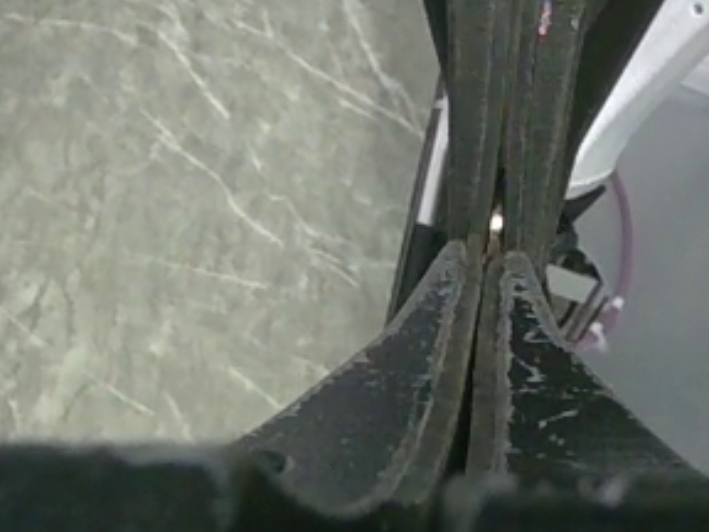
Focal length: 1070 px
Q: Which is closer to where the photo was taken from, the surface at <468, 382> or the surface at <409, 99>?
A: the surface at <468, 382>
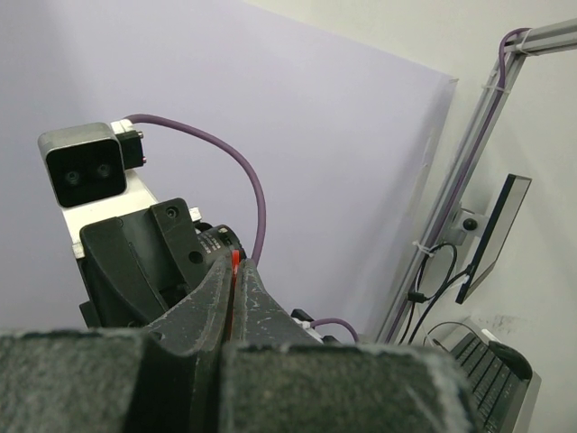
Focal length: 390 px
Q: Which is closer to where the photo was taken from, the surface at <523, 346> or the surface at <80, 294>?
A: the surface at <80, 294>
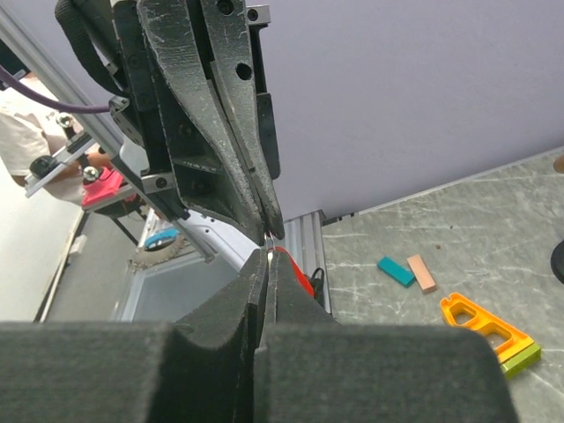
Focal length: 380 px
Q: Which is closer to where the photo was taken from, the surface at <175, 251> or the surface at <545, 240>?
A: the surface at <545, 240>
